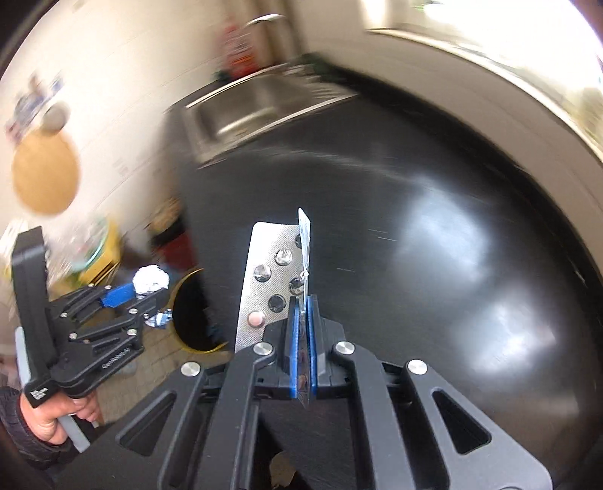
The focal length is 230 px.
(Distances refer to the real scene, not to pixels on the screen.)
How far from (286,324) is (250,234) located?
0.770 feet

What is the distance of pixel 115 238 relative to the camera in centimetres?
92.7

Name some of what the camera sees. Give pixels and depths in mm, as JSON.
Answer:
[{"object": "bin", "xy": [192, 317], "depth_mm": 670}, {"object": "blister pack", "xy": [264, 271], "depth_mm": 147}, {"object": "paper ball", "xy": [151, 280], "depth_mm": 191}]

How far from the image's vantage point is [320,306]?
0.836 ft

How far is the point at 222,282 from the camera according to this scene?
0.29m

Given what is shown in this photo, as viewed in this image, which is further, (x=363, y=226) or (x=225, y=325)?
(x=363, y=226)

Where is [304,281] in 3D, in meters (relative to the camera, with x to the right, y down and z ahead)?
(0.001, 0.021, 0.141)

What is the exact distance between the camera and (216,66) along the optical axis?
29.22 inches

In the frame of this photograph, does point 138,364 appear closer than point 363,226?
No

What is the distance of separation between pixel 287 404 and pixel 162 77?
1175mm

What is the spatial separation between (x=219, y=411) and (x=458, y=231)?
1.061 feet

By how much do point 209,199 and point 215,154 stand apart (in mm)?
126

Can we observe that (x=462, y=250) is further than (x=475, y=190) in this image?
No

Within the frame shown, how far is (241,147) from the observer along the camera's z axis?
0.43 meters

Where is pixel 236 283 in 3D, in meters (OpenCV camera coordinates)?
(-0.086, 0.047, 0.287)

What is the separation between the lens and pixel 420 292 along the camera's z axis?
23.9cm

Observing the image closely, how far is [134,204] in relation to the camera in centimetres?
101.4

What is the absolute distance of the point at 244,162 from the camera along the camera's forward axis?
1.328ft
